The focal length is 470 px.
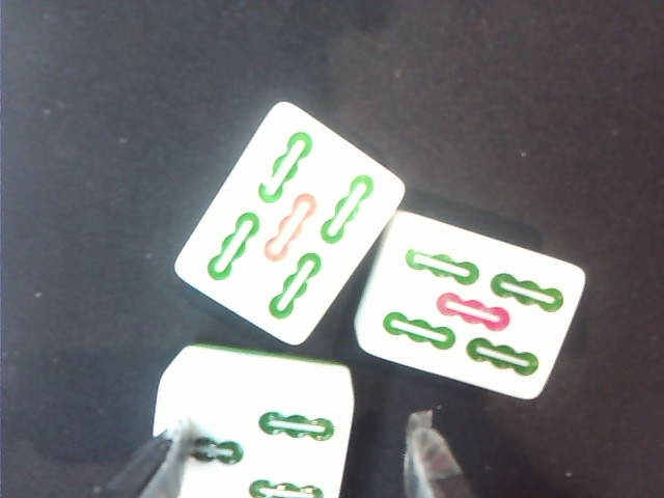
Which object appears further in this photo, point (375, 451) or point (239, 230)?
point (375, 451)

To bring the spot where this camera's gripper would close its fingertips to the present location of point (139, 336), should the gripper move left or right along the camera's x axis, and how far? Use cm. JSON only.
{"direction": "left", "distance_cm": 4.5}

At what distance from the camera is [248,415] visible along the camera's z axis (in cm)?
10.8

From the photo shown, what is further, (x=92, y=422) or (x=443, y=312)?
(x=92, y=422)

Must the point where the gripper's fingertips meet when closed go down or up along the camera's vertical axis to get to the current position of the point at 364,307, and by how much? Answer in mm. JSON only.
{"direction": "up", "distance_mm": 24}

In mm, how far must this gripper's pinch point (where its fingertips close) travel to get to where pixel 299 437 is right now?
15

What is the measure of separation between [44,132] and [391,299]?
0.320 ft

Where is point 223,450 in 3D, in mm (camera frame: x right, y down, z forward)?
(-27, 46, 108)

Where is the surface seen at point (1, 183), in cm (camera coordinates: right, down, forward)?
(-8.8, -1.7, 12.2)

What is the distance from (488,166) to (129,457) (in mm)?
127

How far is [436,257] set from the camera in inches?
4.19

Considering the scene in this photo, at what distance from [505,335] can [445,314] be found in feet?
0.05

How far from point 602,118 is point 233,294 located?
4.07 inches

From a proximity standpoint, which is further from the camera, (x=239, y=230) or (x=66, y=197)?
(x=66, y=197)

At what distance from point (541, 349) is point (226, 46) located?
106mm

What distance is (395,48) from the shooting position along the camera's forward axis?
0.393 ft

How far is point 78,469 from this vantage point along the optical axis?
13.4 centimetres

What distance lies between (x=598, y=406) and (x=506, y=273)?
0.06 metres

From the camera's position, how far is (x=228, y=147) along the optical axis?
12.2cm

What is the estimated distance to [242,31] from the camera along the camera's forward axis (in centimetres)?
11.8

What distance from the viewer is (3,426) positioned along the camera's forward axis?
13.2 cm

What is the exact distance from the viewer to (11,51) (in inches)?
4.63

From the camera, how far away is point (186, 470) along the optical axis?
4.27 inches

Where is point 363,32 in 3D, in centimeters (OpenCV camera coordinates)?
(0.6, -5.5, 11.9)

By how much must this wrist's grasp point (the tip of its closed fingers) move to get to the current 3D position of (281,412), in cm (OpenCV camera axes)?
(-0.4, 0.0, 1.4)
